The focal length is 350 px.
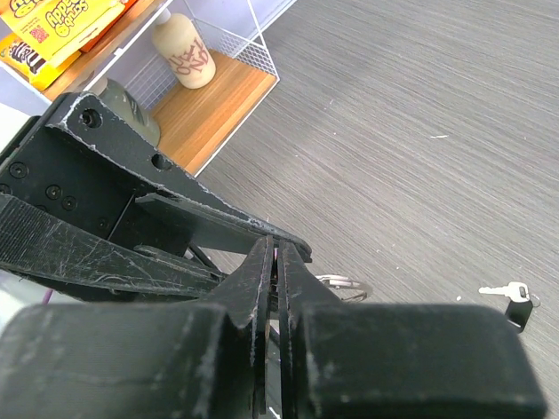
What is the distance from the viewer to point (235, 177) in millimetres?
583

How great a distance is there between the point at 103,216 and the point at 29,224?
0.035 m

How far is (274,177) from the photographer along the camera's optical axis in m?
0.564

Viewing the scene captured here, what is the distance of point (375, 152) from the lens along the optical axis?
53.6 centimetres

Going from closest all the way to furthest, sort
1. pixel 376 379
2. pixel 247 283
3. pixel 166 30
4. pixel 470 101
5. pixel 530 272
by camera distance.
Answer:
pixel 376 379 → pixel 247 283 → pixel 530 272 → pixel 470 101 → pixel 166 30

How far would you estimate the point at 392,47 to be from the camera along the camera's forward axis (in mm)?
610

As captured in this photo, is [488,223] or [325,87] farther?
[325,87]

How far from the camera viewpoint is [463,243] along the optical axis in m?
0.450

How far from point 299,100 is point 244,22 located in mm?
261

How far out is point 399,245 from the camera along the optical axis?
0.470m

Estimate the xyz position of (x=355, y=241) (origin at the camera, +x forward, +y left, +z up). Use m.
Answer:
(0.488, -0.107, -0.045)

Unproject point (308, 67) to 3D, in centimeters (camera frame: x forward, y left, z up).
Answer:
(64.1, -5.4, 26.4)

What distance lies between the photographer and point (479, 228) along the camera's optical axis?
0.453 metres

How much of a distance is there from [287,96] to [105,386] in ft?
2.082

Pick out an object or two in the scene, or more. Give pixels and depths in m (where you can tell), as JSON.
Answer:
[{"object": "small bottle", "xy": [184, 51], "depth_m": 0.599}, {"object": "keyring", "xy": [344, 283]}]

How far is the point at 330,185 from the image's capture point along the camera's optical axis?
533 mm

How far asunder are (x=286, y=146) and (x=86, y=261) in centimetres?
47.8

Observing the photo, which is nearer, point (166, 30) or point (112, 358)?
point (112, 358)
